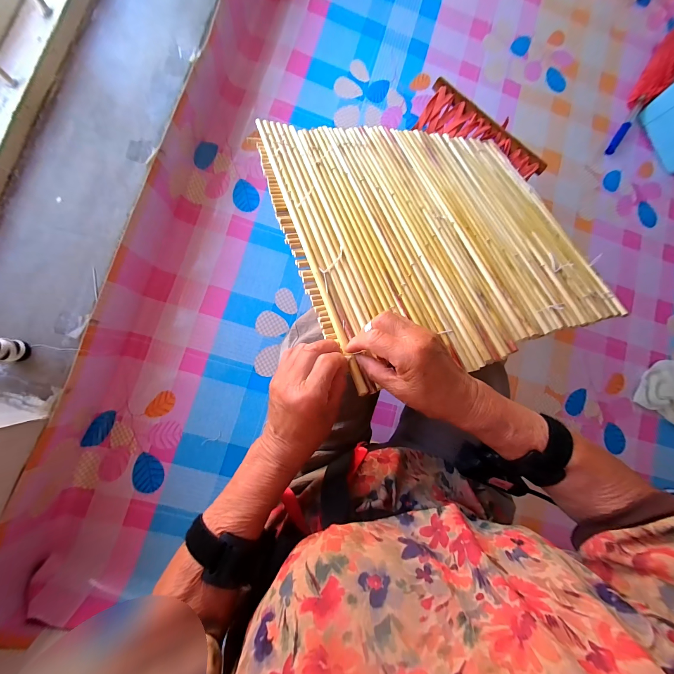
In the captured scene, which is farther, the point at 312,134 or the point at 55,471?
the point at 55,471

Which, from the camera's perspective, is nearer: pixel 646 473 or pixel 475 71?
pixel 646 473

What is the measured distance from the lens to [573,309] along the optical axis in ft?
1.340

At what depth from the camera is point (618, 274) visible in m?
0.834

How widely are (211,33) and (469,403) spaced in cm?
89.0

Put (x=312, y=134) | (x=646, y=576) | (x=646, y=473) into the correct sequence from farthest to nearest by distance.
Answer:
(x=646, y=473) > (x=312, y=134) > (x=646, y=576)

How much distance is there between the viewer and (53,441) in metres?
0.558

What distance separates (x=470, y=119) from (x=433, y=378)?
0.595 m

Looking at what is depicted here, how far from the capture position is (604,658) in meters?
0.151

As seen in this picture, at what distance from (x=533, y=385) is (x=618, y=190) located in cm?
65.8

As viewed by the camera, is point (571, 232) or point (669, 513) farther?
point (571, 232)

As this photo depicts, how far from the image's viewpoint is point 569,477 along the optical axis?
0.250m

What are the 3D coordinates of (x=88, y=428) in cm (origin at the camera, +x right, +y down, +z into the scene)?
(-55.1, 20.3, 63.4)

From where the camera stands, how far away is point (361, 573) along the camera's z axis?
0.665 feet

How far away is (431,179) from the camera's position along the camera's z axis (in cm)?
46.8

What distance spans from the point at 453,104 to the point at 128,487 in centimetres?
108.9

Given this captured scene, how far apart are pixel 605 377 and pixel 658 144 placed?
0.736 metres

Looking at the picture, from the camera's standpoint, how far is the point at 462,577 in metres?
0.201

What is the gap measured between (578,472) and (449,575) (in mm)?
145

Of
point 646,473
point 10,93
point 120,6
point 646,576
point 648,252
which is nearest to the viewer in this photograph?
point 646,576

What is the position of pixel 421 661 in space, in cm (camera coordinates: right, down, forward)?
(4.6, 17.7, 15.6)

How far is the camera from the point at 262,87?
2.511 feet

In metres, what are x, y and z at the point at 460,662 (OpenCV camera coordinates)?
(0.066, 0.174, 0.153)
